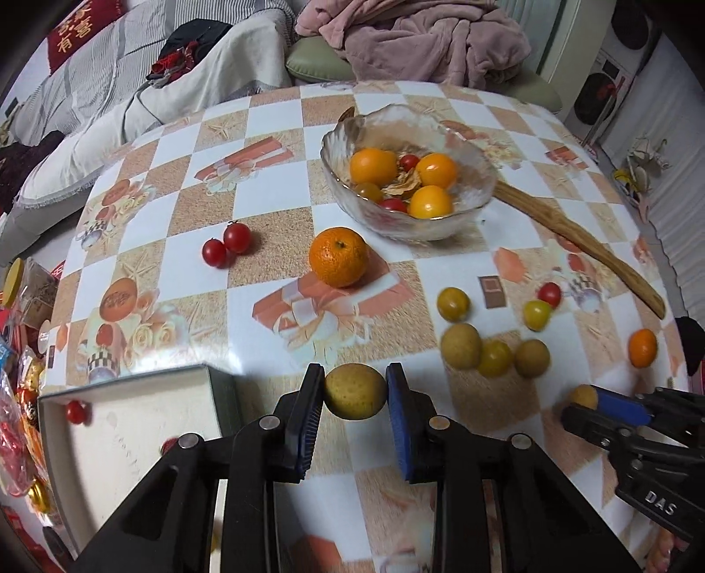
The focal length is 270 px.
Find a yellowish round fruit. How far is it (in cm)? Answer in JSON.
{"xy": [355, 391], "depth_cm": 10.5}
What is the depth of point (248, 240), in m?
0.178
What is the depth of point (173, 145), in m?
0.240
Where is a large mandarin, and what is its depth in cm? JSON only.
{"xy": [338, 262], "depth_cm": 15.4}
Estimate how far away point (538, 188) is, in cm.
23.0
